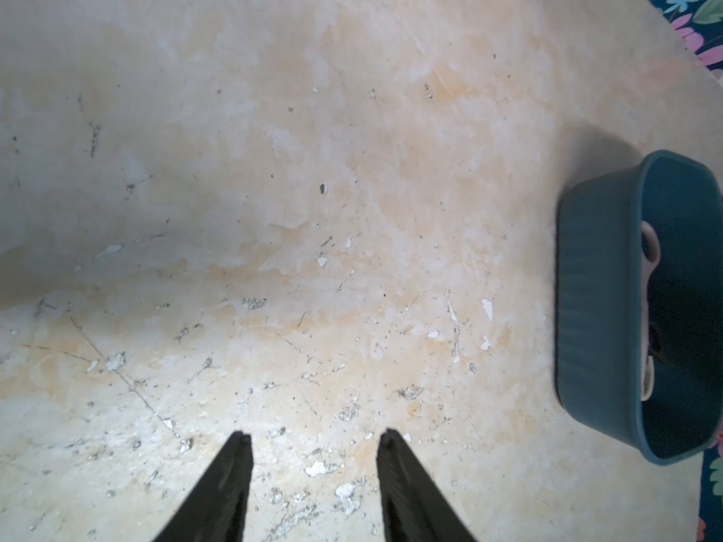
you're the gripper. is the box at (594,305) less than 0.43 meters from your fingertips? Yes or no?
Answer: Yes
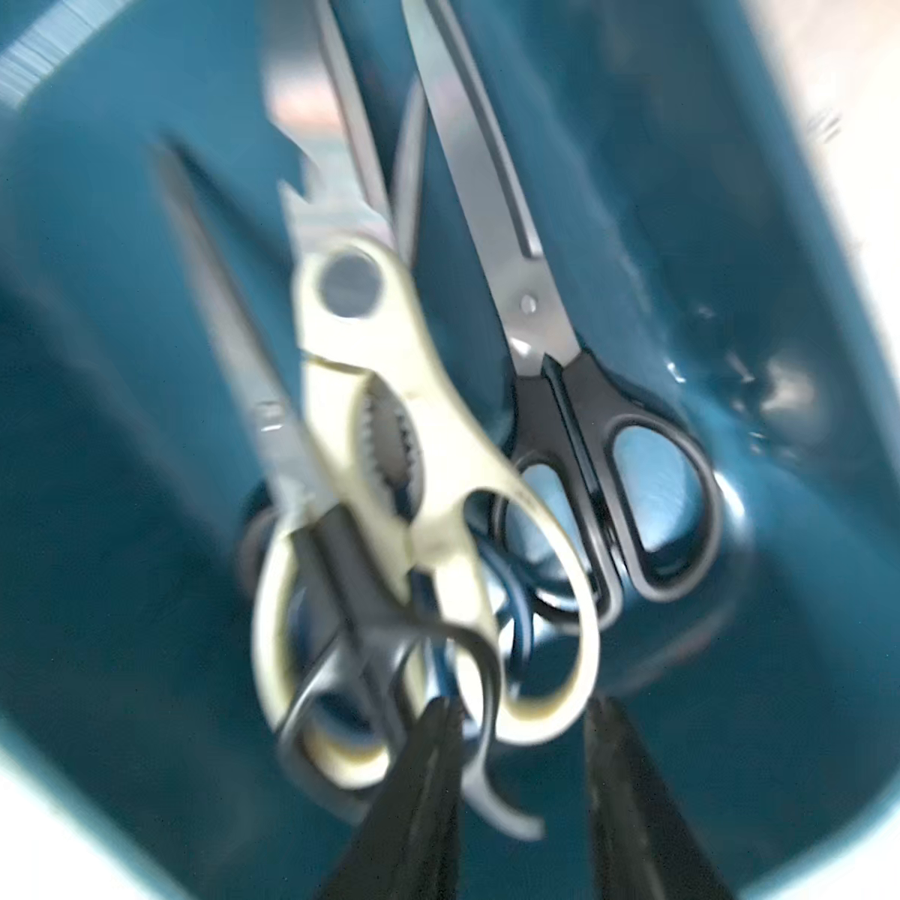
you're the gripper. is the teal storage box at (826,623) less than 0.1 meters from your fingertips? Yes or no?
Answer: Yes
